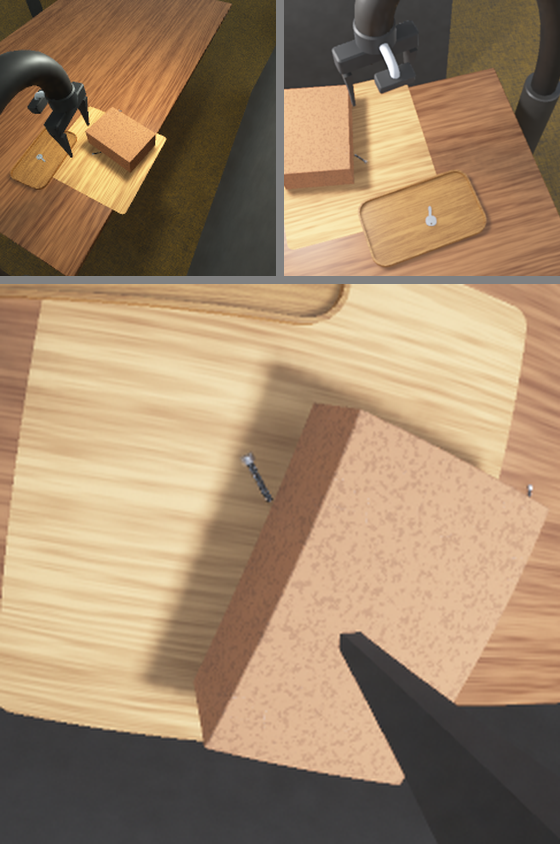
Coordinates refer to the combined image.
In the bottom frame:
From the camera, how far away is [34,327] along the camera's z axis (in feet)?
0.895

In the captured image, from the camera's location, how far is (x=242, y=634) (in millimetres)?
315

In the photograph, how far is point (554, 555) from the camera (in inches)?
16.78

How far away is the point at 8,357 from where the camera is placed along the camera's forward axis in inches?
10.80

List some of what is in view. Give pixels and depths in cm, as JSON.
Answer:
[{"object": "bolt", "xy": [256, 475], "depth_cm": 33.0}, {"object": "box", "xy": [370, 569], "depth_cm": 29.0}]

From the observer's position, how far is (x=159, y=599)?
34.9cm

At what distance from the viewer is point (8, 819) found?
22.59 inches

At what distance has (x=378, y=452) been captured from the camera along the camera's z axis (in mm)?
269

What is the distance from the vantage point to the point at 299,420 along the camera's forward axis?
33.3 cm

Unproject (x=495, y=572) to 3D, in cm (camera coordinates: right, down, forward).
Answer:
(13.4, 0.7, 31.4)
